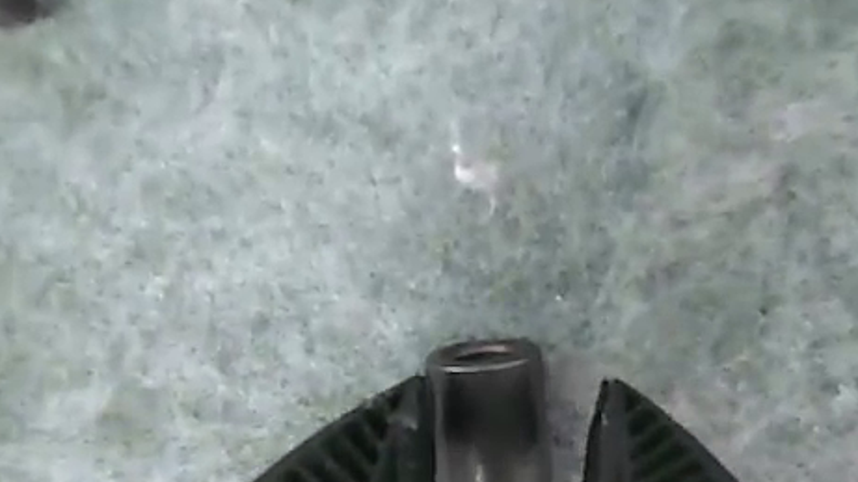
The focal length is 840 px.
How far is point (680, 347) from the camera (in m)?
0.133
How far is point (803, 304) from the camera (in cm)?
13.1
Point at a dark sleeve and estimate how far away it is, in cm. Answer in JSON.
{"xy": [490, 460], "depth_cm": 12.0}
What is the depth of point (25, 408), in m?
0.138
